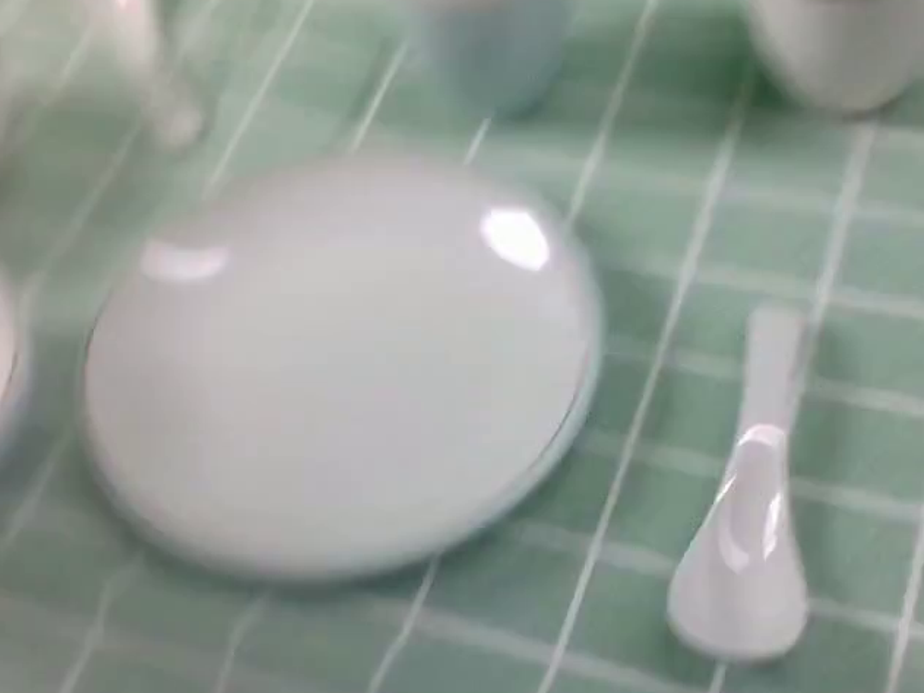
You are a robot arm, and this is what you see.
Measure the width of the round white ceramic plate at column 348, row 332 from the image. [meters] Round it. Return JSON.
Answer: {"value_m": 0.18}
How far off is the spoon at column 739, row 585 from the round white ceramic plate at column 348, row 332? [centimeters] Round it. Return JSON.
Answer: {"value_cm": 17}
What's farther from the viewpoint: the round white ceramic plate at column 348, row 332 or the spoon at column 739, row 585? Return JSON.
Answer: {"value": "round white ceramic plate"}
